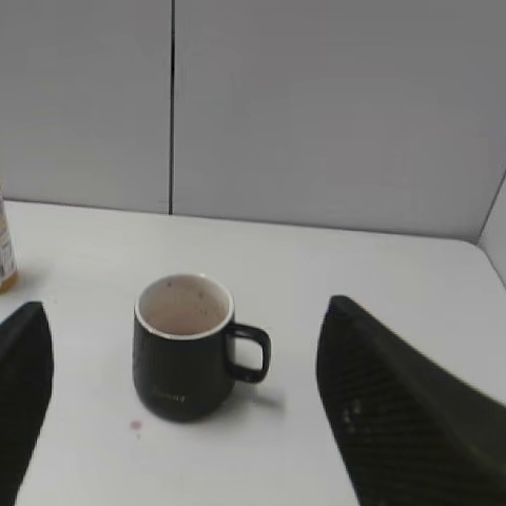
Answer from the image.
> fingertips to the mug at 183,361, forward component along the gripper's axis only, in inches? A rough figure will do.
8 inches
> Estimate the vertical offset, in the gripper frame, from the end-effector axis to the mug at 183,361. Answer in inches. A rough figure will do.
7 inches down
